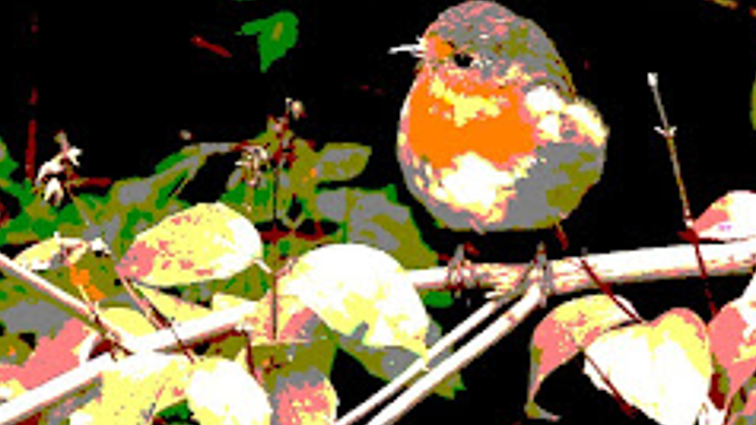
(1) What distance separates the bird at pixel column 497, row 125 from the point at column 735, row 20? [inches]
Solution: About 9.6 inches apart.
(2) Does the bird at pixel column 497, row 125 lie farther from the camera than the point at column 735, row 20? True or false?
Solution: False.
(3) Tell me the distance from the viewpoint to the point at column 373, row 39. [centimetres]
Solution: The camera is 110.5 centimetres from the point at column 373, row 39.
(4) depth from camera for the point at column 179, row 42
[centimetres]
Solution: Somewhere near 113.4 centimetres.
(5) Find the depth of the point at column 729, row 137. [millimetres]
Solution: Somewhere near 1061 millimetres.
